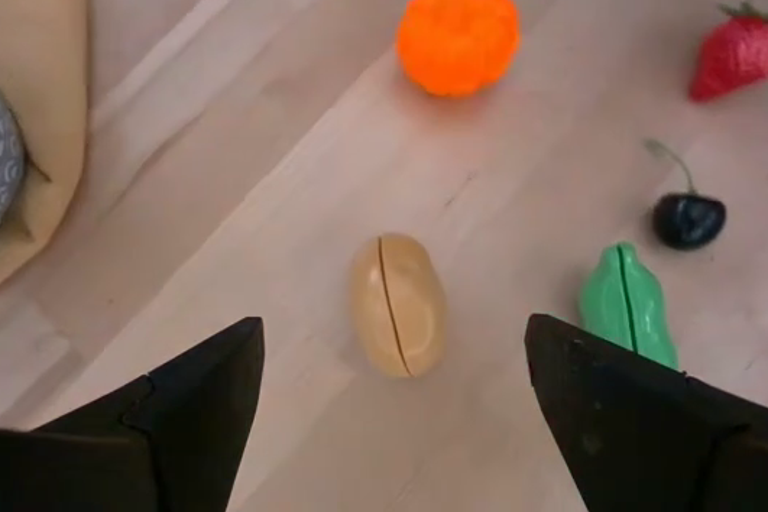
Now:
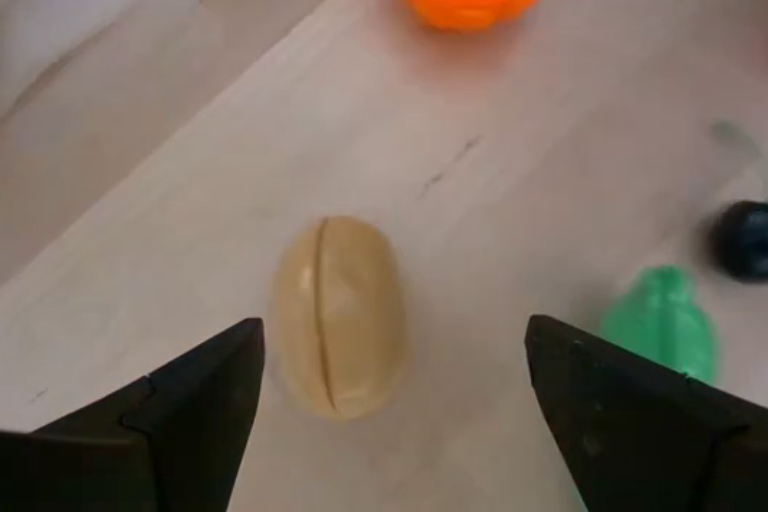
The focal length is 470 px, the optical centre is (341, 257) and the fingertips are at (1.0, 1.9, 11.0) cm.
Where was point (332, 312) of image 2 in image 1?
[397, 298]
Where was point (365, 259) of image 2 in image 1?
[413, 261]
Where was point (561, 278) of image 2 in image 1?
[549, 260]
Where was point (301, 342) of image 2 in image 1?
[376, 324]
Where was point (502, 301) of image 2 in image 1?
[510, 282]
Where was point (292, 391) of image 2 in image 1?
[372, 361]
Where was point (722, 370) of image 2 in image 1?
[669, 313]
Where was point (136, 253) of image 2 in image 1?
[238, 277]
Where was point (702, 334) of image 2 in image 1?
[653, 288]
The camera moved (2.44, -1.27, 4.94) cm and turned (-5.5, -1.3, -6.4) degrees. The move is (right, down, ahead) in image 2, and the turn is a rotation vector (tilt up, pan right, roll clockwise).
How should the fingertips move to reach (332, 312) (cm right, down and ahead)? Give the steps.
Same point in image 1: (397, 298)
Lens distortion: small
Without the rotation = (397, 298) rotated by (5.5, 1.3, 6.4) degrees = (405, 259)
Parallax in x = 405 - 332 = 73 px
Pixels from centre = 405 - 341 = 64 px
Depth = (focal length × move right - pixels from centre × move ahead) / parallax = (470 × 2.44 - 64 × 4.94) / 73 = (1146.8 - 316.16) / 73 = 830.64 / 73 = 11.4 cm
Right of the camera = (x - centre x) × depth / focal length = (332 - 341) × 11.4 / 470 = -0.2 cm
Down from the camera = (y - centre y) × depth / focal length = (312 - 257) × 11.4 / 470 = 1.3 cm
Offset = (right, down, depth) - fingertips = (-0.2, 1.3, 11.4) - (1.0, 1.9, 11.0) = (-1.2, -0.6, 0.4) cm
Between the fingers? maybe
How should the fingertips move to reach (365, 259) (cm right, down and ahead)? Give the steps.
Same point in image 1: (413, 261)
Lens distortion: small
Without the rotation = (413, 261) rotated by (5.5, 1.3, 6.4) degrees = (426, 224)
Parallax in x = 426 - 365 = 61 px
Pixels from centre = 426 - 341 = 85 px
Depth = (focal length × move right - pixels from centre × move ahead) / parallax = (470 × 2.44 - 85 × 4.94) / 61 = (1146.8 - 419.9) / 61 = 726.9 / 61 = 11.9 cm
Right of the camera = (x - centre x) × depth / focal length = (365 - 341) × 11.9 / 470 = 0.6 cm
Down from the camera = (y - centre y) × depth / focal length = (259 - 257) × 11.9 / 470 = 0.1 cm
Offset = (right, down, depth) - fingertips = (0.6, 0.1, 11.9) - (1.0, 1.9, 11.0) = (-0.4, -1.8, 0.9) cm
Between the fingers? no
